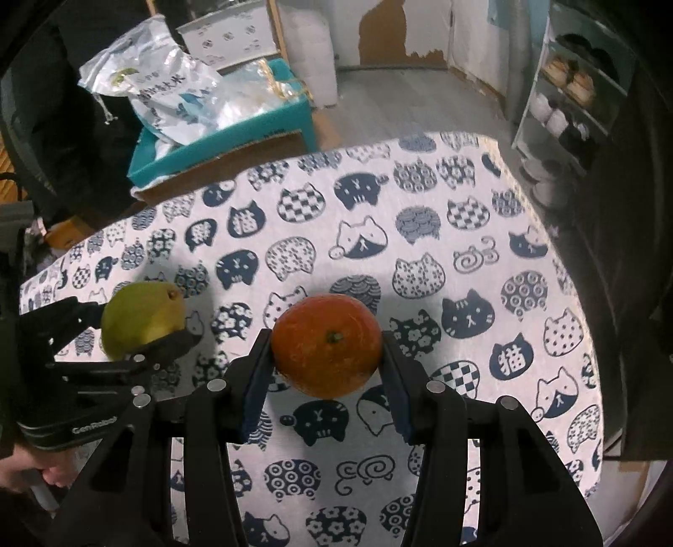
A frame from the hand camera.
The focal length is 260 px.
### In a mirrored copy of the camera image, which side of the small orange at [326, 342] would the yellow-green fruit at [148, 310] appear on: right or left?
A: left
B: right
B

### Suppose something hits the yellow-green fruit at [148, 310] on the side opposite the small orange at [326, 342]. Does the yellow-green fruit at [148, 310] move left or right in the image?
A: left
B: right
B

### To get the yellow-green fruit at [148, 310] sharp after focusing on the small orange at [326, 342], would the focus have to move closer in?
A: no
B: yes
A

